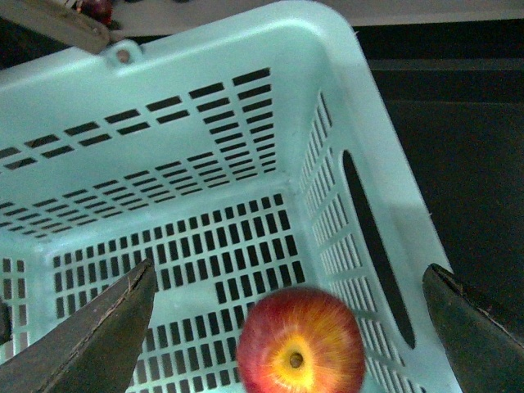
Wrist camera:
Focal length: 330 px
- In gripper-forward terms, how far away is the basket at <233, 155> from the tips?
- ~21.0 cm
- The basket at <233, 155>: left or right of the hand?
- left
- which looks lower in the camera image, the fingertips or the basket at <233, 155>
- the fingertips
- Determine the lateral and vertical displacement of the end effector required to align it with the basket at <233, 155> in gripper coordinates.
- left: 3.5 cm, down: 4.7 cm
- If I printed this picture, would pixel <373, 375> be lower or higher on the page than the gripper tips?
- lower
